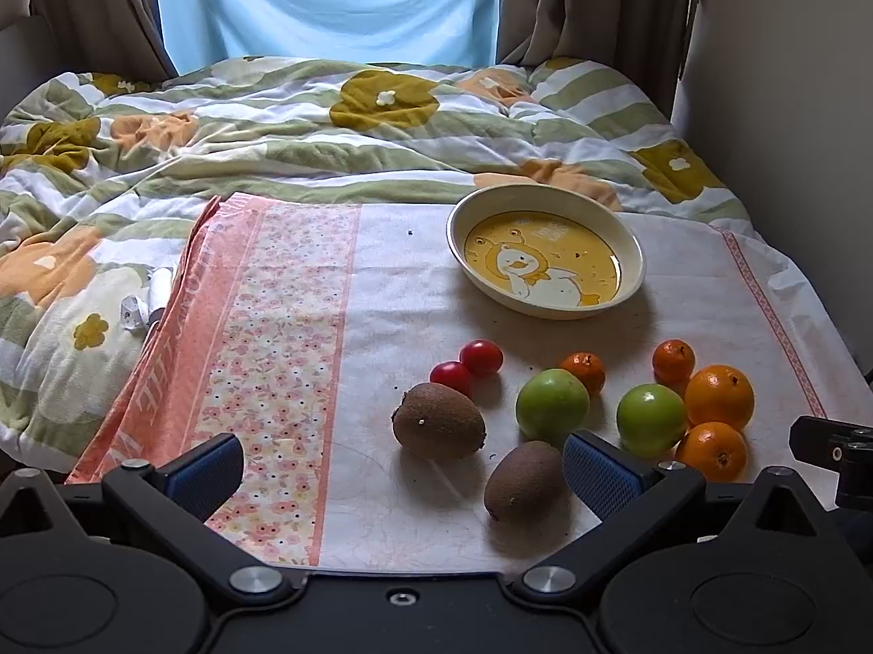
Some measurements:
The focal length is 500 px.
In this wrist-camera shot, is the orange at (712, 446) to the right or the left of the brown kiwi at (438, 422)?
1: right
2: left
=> 1
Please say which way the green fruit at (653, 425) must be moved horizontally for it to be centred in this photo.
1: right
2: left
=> 2
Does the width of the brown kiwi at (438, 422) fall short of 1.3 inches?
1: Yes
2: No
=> 2
